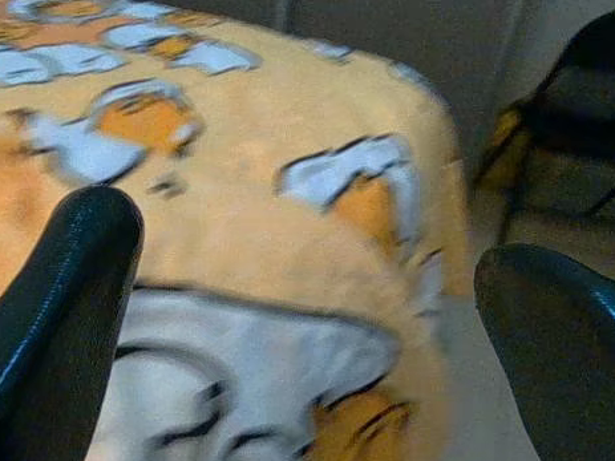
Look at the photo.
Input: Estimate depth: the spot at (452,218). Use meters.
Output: It's about 0.869 m away.
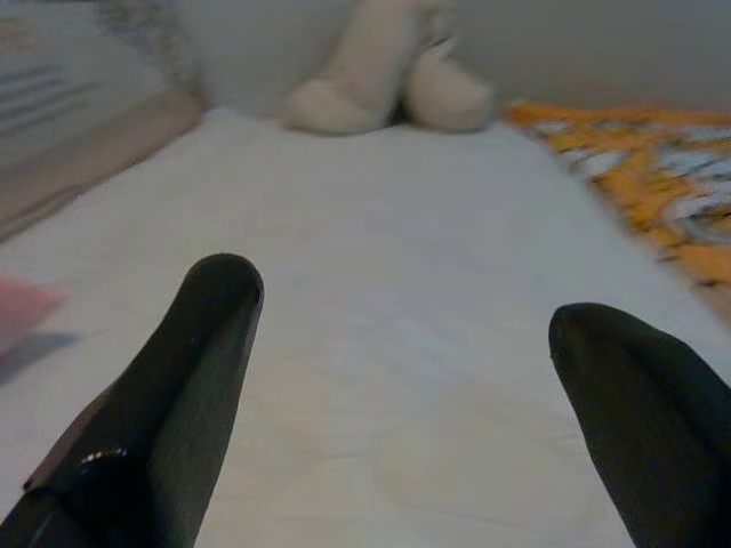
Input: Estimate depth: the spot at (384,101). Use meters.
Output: It's about 0.995 m away.
